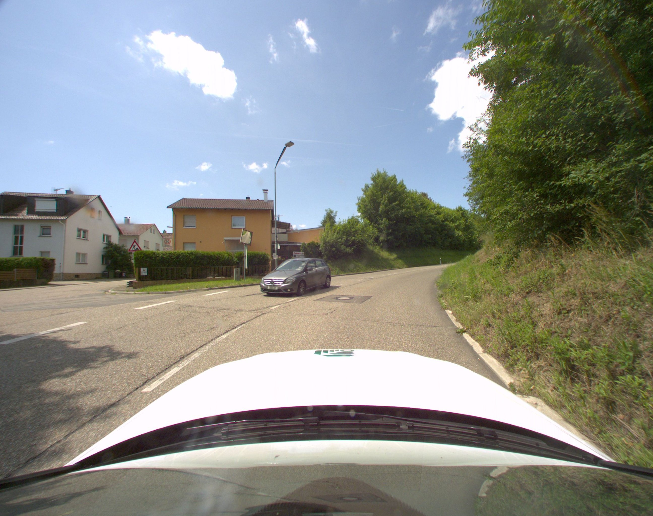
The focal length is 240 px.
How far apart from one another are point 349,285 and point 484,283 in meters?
7.99

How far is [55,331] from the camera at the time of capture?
5055 mm

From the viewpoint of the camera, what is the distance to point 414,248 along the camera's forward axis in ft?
141

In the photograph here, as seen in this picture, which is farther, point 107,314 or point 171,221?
point 171,221

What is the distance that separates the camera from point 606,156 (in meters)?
3.31

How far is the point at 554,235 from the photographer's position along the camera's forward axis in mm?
4709

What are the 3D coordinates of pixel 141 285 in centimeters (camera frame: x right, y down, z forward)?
(-1086, 162, 1401)

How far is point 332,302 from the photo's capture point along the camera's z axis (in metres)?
8.05

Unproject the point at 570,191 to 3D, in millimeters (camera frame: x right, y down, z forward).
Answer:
(4058, -1091, 4140)

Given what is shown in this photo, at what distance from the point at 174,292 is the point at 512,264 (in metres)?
13.4

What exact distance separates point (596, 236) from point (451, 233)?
55.3m

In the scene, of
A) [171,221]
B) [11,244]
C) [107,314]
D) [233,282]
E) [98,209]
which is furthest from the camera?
[98,209]

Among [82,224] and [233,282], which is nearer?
[233,282]

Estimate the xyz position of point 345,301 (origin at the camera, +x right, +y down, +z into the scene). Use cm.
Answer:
(48, 151, 825)

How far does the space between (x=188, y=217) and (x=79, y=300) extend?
15675mm

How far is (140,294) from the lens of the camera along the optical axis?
36.8ft

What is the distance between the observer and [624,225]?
3206mm

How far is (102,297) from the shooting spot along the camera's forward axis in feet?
34.7

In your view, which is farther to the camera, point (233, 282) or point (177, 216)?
point (177, 216)

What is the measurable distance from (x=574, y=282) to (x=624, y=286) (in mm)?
595

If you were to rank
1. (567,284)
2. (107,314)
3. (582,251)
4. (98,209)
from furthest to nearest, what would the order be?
(98,209) → (107,314) → (582,251) → (567,284)

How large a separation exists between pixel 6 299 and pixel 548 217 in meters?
19.4

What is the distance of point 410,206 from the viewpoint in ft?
119
